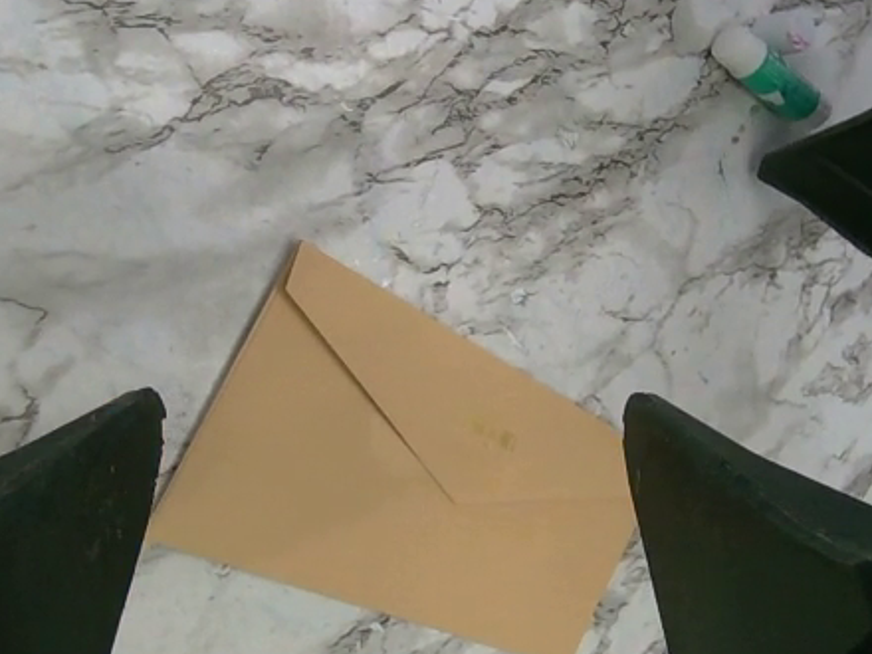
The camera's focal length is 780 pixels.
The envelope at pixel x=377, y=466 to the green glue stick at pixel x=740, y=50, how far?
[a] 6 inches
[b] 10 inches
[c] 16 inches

[b] 10 inches

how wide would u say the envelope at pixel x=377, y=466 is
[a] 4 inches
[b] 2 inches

[a] 4 inches

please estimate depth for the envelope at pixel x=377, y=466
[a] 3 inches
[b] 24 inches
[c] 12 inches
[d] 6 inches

[c] 12 inches

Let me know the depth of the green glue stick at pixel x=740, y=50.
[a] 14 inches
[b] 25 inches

[a] 14 inches

